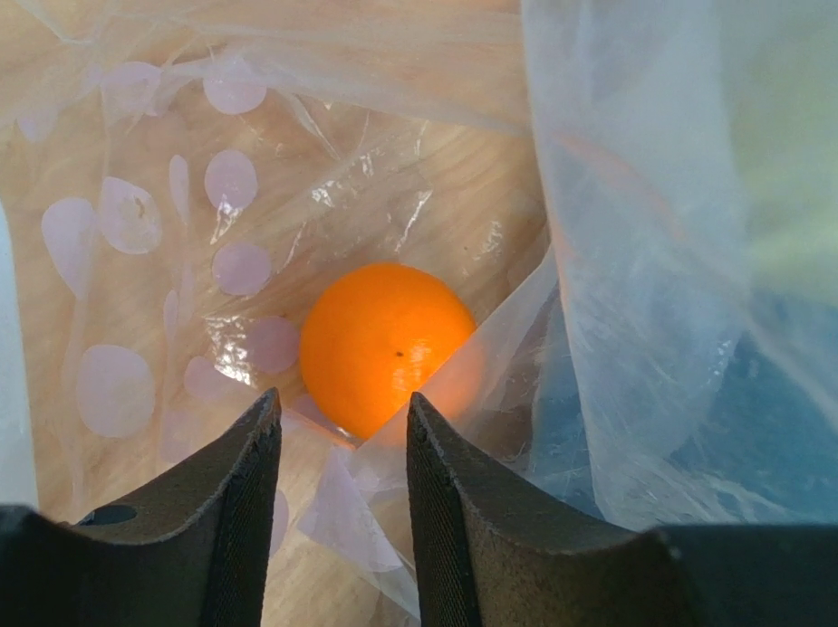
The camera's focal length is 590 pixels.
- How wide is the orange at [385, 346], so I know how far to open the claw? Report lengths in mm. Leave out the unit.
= 69
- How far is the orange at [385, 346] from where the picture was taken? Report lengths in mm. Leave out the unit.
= 221
